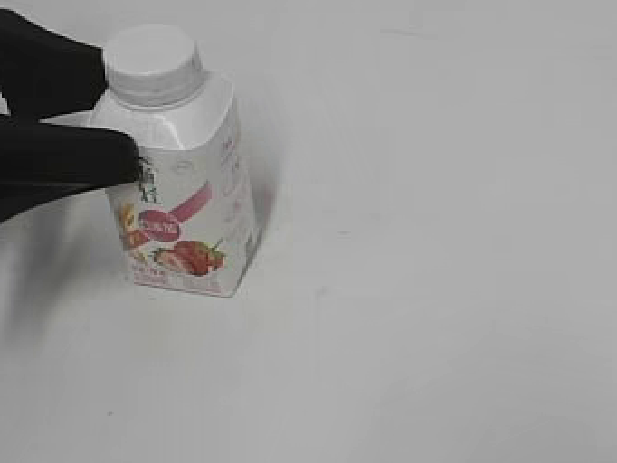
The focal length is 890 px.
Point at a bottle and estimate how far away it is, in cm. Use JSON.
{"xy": [185, 185], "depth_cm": 38.3}
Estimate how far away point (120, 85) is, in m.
0.36
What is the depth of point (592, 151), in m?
0.51
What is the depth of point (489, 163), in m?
0.50
